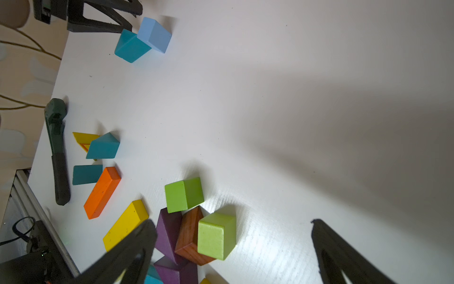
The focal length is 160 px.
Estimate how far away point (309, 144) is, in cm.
15.4
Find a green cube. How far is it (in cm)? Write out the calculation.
Pixel: (183, 191)
Edge pixels: (166, 199), (202, 191)
Apparent size = sqrt((202 - 166)^2 + (199 - 191)^2) = 37 px
Physical size: about 4.1 cm
Depth = focal length * physical size / apparent size = 160 * 4.1 / 37 = 17.7 cm
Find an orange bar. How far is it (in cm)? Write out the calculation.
Pixel: (109, 179)
Edge pixels: (88, 217), (115, 168)
Apparent size = sqrt((115 - 88)^2 + (217 - 168)^2) = 56 px
Physical size: about 9.2 cm
Depth = focal length * physical size / apparent size = 160 * 9.2 / 56 = 26.3 cm
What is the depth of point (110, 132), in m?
0.281
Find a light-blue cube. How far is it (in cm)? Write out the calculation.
Pixel: (153, 34)
Edge pixels: (149, 46), (159, 24)
Apparent size = sqrt((159 - 149)^2 + (46 - 24)^2) = 24 px
Physical size: about 3.2 cm
Depth = focal length * physical size / apparent size = 160 * 3.2 / 24 = 21.3 cm
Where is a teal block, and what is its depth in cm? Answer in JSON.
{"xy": [131, 47], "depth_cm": 24.7}
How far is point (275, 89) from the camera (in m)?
0.171
